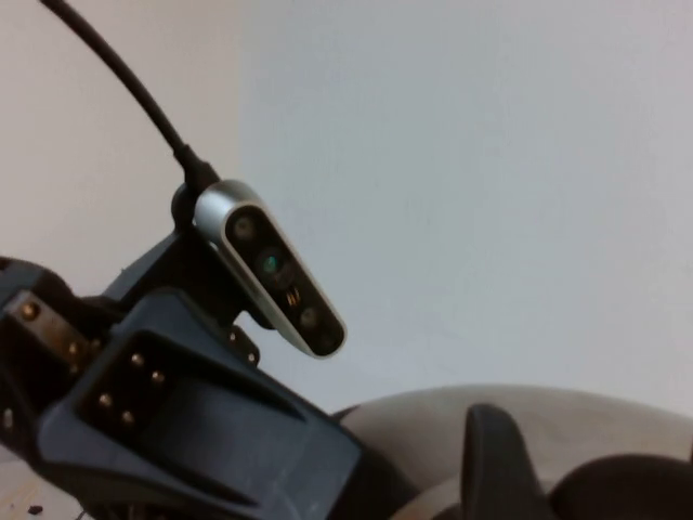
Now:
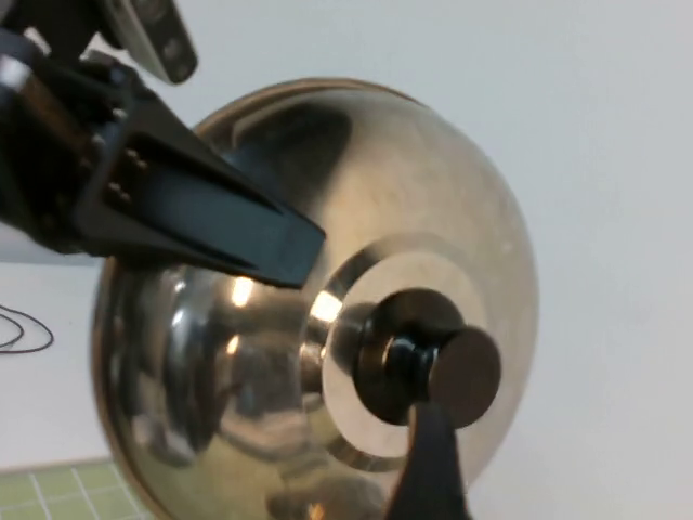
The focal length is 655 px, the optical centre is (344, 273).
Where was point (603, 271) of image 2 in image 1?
out of view
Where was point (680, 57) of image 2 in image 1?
out of view
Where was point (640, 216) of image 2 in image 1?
out of view
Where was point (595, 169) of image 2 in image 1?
out of view
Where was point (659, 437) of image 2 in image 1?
out of view
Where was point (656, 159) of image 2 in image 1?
out of view
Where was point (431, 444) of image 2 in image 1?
on the gripper
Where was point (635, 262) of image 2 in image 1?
out of view
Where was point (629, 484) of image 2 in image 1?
out of view
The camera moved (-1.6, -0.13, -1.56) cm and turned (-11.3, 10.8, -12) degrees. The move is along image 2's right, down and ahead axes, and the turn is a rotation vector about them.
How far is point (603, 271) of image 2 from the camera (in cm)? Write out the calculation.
Match in image 1: out of view, so can't triangulate
Depth by eye ≈ 54.2 cm
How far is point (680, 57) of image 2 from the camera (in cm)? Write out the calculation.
Match in image 1: out of view, so can't triangulate
Depth by eye ≈ 49.2 cm
